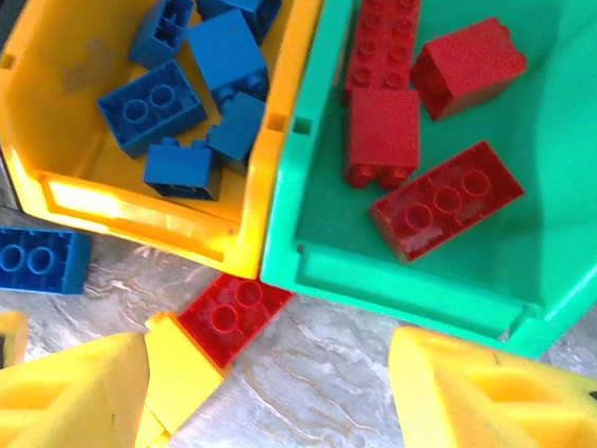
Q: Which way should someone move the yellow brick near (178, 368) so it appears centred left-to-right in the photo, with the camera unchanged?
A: right
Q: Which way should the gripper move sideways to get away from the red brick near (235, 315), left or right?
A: right
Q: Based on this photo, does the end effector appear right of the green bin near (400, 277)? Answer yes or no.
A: no
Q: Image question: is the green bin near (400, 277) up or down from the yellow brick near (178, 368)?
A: up
